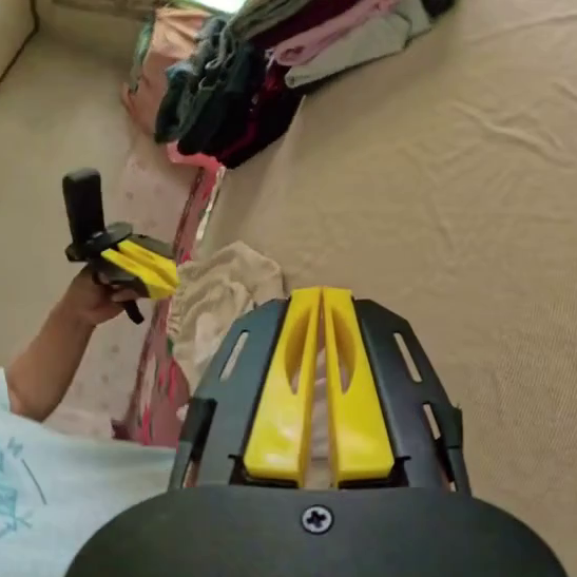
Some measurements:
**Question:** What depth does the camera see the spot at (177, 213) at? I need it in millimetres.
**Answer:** Close to 2425 millimetres.

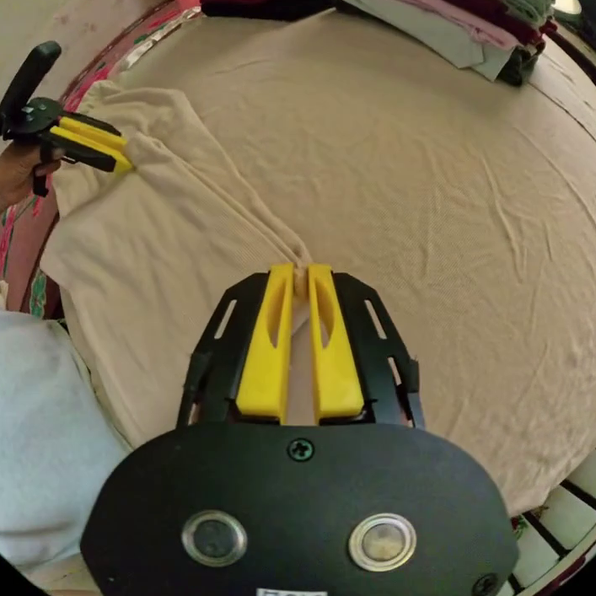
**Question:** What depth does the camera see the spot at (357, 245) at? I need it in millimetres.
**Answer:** Close to 223 millimetres.

